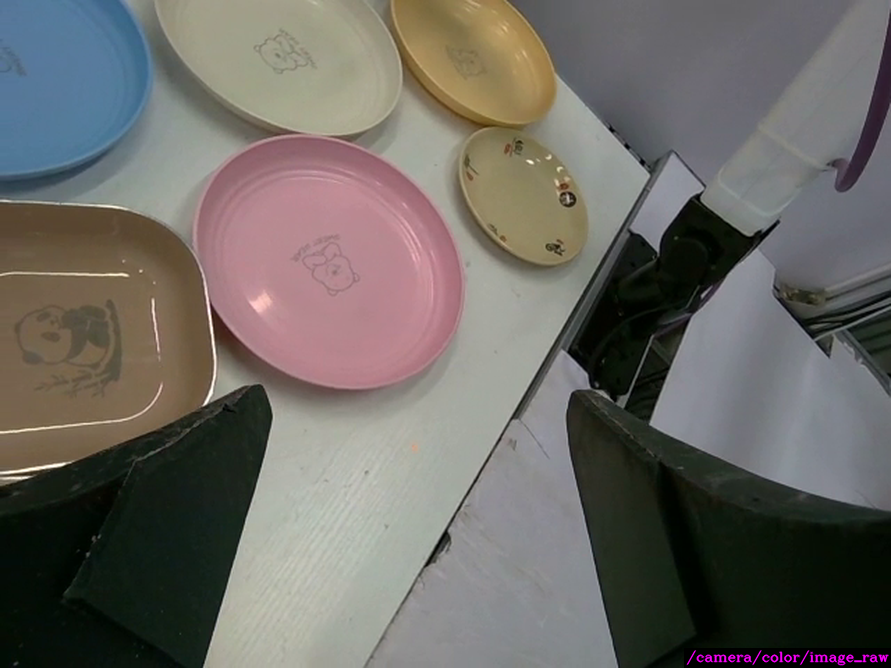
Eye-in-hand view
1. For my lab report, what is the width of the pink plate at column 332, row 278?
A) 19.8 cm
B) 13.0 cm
A
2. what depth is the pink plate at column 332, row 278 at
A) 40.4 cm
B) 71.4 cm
A
